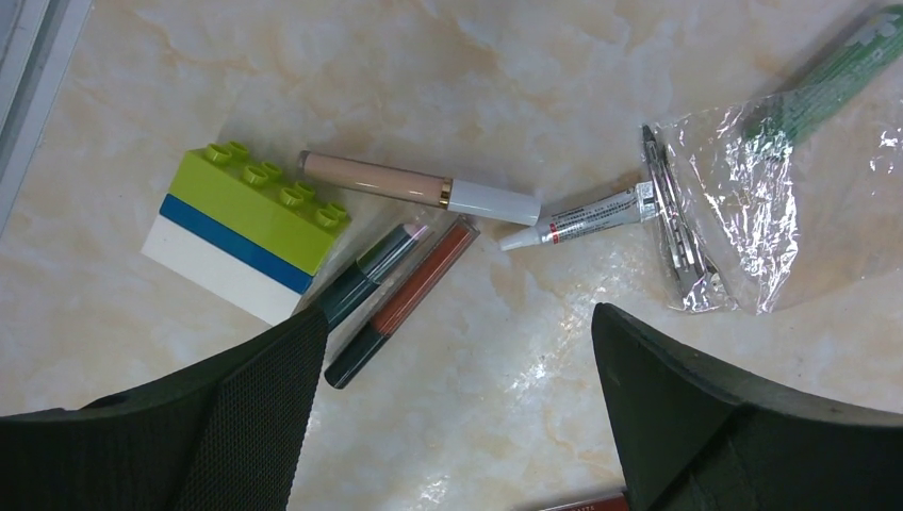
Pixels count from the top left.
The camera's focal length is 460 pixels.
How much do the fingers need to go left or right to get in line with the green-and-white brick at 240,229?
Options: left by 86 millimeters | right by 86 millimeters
left by 86 millimeters
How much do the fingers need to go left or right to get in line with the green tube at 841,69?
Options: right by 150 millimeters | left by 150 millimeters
right by 150 millimeters
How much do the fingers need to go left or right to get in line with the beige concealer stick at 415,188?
left by 18 millimeters
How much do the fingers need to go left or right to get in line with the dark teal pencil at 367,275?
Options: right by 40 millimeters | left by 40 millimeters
left by 40 millimeters
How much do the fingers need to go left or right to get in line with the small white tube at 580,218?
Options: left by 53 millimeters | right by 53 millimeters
right by 53 millimeters
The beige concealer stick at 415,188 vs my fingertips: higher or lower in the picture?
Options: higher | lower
higher
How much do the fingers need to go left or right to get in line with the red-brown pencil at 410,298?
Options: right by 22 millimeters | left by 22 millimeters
left by 22 millimeters
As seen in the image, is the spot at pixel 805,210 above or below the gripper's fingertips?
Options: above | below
above
